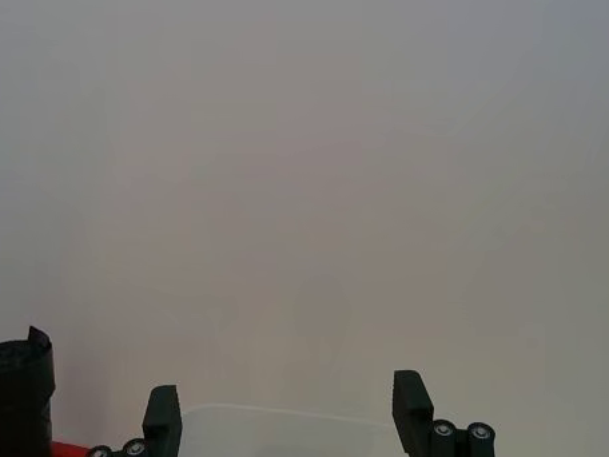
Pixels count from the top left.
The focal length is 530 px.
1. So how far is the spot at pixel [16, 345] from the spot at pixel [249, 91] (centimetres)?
Approximately 23.0 centimetres
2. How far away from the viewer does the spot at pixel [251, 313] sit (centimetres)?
Approximately 41.9 centimetres
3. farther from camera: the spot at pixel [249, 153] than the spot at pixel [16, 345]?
Yes
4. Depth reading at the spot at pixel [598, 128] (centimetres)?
Approximately 35.3 centimetres
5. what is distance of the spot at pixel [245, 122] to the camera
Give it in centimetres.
Approximately 37.5 centimetres
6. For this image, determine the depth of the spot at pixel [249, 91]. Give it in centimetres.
Approximately 36.8 centimetres
